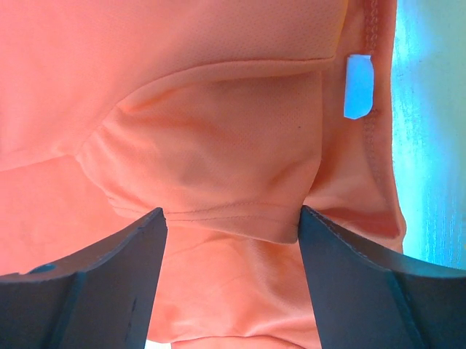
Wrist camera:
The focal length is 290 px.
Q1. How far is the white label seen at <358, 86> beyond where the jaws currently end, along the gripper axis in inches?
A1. 0.9

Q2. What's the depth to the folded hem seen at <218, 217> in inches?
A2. 6.4

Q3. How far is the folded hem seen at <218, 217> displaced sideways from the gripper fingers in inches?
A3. left by 0.3

